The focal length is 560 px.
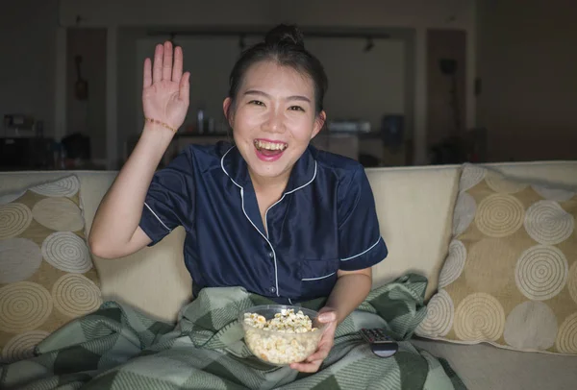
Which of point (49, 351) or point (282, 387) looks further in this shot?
point (49, 351)

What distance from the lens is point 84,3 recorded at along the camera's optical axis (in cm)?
591

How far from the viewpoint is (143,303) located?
169 cm

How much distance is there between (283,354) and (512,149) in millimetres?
3960

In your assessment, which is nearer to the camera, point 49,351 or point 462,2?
point 49,351

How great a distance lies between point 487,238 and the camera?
1.65 metres

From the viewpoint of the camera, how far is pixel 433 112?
6234mm

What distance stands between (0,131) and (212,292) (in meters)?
4.30

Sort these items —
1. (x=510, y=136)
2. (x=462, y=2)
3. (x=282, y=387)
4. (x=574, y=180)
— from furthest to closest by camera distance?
(x=462, y=2) > (x=510, y=136) > (x=574, y=180) > (x=282, y=387)

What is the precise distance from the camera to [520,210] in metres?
1.64

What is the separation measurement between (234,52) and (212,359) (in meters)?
5.82

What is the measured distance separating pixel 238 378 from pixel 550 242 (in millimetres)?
960

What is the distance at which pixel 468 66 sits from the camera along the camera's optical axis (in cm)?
616

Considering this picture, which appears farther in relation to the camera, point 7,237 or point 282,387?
point 7,237

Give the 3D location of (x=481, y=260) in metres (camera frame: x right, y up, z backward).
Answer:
(0.56, -0.19, -1.63)

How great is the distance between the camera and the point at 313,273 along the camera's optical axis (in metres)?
1.47

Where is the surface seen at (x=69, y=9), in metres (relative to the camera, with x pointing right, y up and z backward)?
(-2.29, 1.95, -5.89)

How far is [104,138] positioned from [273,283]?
5060mm

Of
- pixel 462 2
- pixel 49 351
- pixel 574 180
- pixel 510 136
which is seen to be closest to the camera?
pixel 49 351

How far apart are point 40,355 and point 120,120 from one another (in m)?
5.16

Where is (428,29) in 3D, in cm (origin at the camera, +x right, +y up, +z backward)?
(154, 183, -619)

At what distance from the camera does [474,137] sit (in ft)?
18.9

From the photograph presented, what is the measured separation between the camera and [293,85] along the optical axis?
1373 millimetres
